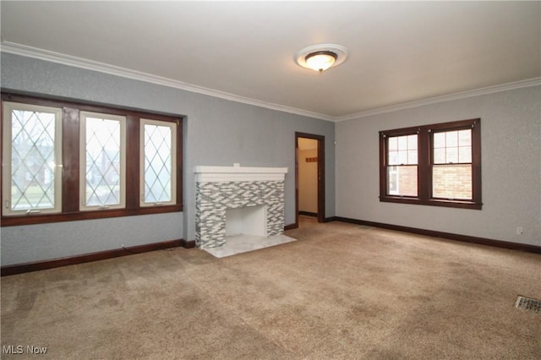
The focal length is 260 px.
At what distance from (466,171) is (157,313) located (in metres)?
5.30

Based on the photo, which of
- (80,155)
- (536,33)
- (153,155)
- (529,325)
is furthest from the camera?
(153,155)

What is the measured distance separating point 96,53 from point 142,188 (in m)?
1.90

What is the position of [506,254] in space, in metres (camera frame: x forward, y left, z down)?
(3.93, -3.55, 1.12)

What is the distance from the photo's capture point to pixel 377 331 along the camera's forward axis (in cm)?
204

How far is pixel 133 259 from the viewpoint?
375 cm

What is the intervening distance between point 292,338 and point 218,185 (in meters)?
2.84

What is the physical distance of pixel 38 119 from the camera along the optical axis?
332 cm

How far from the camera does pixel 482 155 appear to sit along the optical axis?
4469mm

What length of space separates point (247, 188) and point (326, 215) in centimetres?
268

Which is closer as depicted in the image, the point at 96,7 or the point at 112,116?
the point at 96,7

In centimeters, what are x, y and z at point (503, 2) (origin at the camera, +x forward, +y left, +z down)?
(221, -197, -149)

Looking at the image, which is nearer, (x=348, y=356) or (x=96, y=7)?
(x=348, y=356)

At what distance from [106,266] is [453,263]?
15.3 feet

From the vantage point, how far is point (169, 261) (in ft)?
12.0

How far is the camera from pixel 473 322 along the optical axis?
217 cm

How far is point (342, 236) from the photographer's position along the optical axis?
512 centimetres

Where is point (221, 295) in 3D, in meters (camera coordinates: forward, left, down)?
(2.65, 0.50, 1.17)

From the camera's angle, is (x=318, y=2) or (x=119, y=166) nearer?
(x=318, y=2)

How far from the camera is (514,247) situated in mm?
4164

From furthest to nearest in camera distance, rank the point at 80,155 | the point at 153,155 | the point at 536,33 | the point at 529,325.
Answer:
1. the point at 153,155
2. the point at 80,155
3. the point at 536,33
4. the point at 529,325

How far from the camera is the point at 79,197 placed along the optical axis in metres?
3.57

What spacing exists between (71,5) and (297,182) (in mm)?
4549
